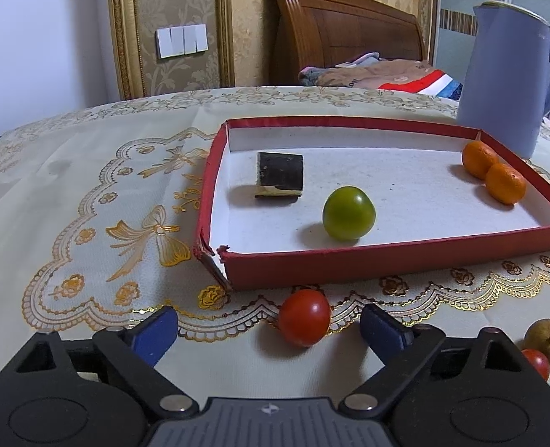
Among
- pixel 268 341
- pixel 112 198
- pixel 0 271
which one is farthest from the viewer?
pixel 112 198

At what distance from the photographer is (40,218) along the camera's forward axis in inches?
9.12

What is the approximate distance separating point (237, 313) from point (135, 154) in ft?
0.824

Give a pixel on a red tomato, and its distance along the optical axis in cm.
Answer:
(305, 317), 13.9 cm

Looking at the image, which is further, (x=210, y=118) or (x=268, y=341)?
(x=210, y=118)

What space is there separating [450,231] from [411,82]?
1315 millimetres

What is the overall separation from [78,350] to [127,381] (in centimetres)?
2.9

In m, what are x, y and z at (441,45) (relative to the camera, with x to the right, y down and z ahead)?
(1.922, -2.063, 2.844)

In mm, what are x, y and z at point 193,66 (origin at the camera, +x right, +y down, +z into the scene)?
(-250, -491, 876)

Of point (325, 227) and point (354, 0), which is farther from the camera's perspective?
point (354, 0)

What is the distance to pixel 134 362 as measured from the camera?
0.237 ft

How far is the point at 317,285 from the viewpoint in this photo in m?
0.179

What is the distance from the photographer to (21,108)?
0.583 metres

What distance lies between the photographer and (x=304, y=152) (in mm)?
316

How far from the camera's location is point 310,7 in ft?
3.581

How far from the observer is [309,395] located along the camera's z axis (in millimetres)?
126

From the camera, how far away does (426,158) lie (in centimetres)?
31.8

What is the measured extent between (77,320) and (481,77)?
1.807ft
